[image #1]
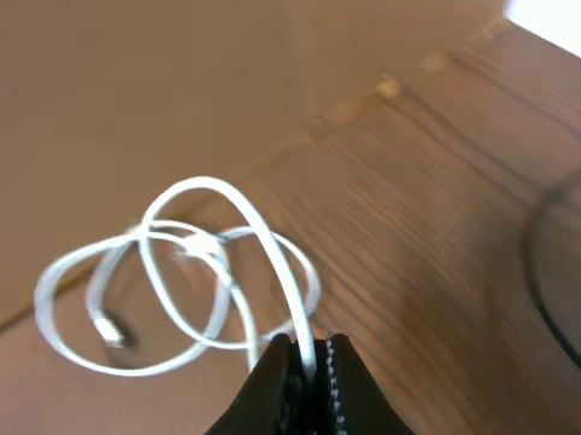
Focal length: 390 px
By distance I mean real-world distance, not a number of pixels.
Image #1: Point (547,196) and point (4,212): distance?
34 cm
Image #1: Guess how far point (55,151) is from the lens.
22 cm
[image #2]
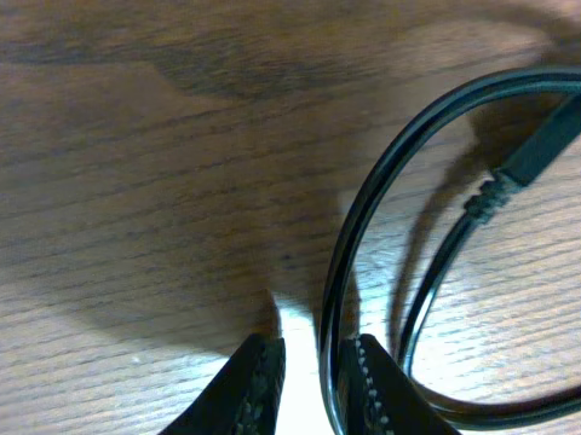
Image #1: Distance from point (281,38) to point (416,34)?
13 cm
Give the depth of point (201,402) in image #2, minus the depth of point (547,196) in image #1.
-20 cm
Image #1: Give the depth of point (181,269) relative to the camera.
27 cm
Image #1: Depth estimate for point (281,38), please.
26 cm
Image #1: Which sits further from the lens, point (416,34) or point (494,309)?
Point (416,34)
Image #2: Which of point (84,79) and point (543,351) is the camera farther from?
Point (543,351)
